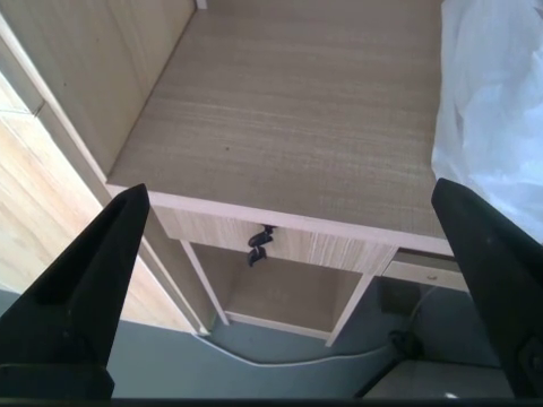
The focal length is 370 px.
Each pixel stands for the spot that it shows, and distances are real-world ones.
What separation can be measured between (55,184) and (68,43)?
15.3 cm

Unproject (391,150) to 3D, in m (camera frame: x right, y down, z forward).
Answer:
(0.133, -0.058, 0.418)

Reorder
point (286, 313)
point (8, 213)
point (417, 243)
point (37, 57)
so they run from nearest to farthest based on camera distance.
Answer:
point (37, 57) < point (417, 243) < point (8, 213) < point (286, 313)

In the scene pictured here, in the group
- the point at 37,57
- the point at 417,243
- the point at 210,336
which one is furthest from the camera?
the point at 210,336

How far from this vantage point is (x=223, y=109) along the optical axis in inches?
17.81

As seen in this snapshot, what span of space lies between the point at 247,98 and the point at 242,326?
74.8 cm

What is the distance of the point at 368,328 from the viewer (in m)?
1.03

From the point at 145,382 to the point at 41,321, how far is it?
1033 millimetres

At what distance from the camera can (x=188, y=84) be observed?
0.47m

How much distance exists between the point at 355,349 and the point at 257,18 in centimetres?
84.3

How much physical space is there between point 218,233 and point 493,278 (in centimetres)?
39.7

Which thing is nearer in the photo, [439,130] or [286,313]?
[439,130]

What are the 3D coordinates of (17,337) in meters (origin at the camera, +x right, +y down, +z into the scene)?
(-0.051, 0.027, 0.071)

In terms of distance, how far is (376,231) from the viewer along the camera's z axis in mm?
370

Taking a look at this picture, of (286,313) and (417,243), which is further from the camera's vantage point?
(286,313)

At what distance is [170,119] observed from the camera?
44.3 cm

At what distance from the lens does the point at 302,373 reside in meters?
0.97

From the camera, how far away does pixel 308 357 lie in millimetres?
992

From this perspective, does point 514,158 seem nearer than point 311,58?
Yes

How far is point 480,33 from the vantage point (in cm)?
36.0

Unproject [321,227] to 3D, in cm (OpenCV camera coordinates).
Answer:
(5.0, 2.5, 38.1)

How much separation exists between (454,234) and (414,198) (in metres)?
0.28

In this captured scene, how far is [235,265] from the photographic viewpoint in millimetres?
949
